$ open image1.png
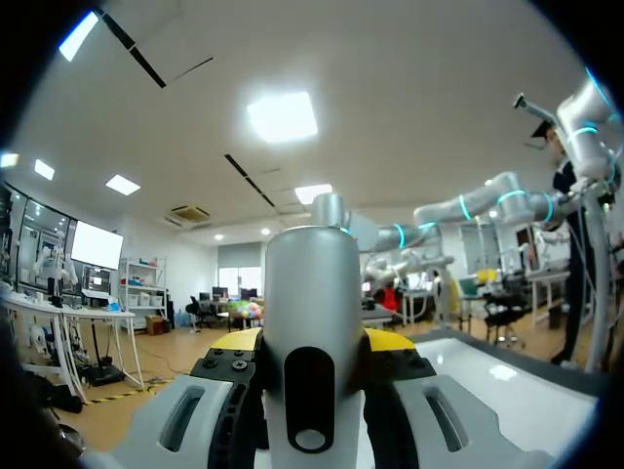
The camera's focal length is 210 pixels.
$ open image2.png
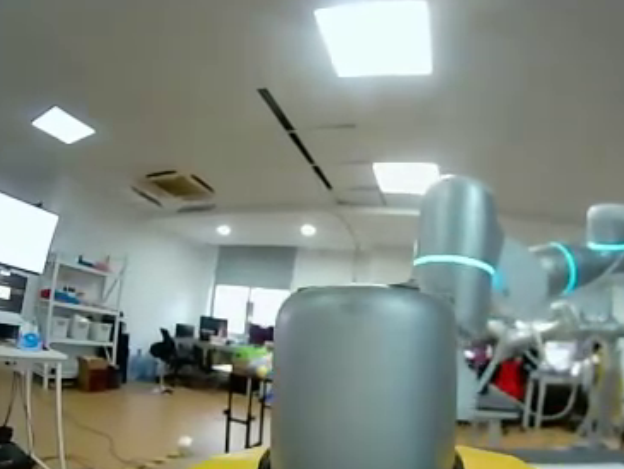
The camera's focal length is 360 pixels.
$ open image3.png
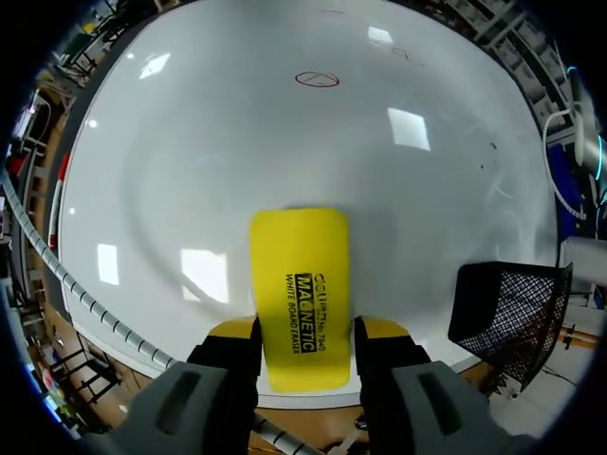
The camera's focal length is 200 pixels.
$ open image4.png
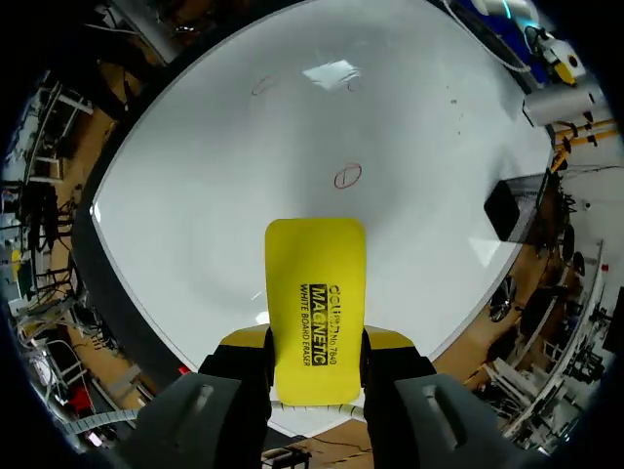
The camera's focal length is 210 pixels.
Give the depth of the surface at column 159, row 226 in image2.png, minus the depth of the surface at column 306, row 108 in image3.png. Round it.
5.2 m

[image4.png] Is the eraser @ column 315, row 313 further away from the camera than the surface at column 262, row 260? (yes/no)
no

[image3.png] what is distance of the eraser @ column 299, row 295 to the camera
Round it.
0.1 m

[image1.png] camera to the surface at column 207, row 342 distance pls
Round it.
3.1 m

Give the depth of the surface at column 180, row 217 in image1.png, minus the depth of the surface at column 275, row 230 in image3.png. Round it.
3.8 m

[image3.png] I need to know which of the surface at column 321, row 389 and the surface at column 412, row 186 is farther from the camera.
the surface at column 412, row 186

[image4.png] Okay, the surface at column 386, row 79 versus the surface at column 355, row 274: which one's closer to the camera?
the surface at column 355, row 274

